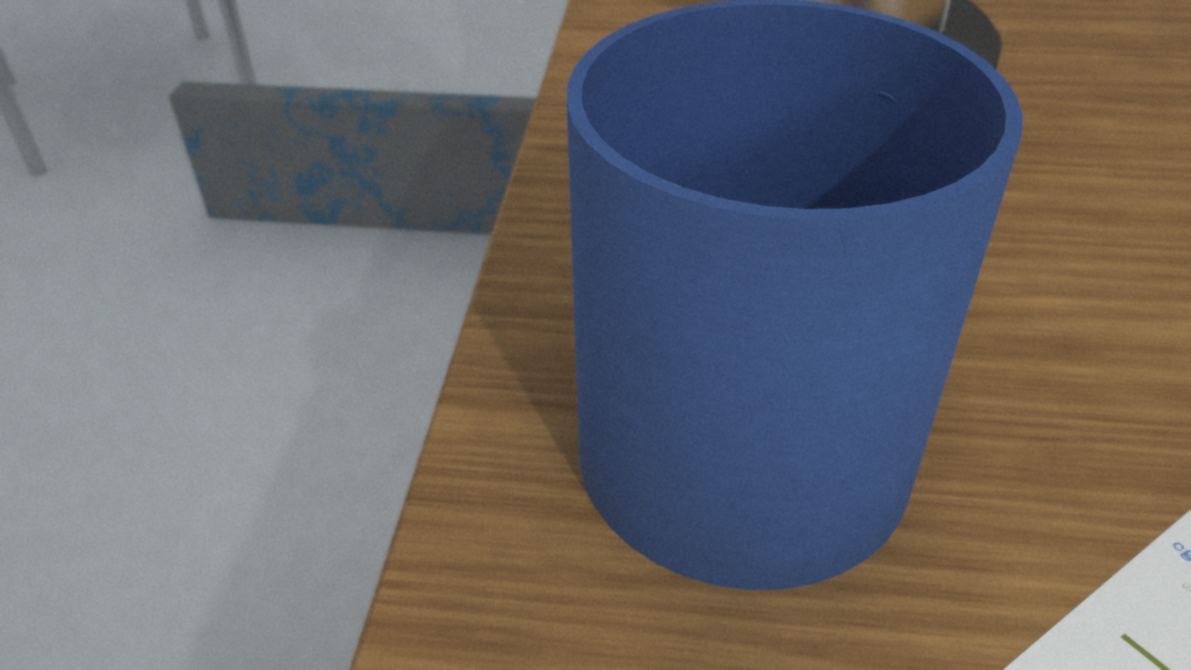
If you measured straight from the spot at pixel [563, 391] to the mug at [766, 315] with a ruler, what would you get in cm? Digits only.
11.4
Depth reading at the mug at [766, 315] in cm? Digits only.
17.8
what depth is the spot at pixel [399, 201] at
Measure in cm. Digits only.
152.9
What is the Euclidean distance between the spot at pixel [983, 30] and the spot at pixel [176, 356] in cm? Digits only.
122.2
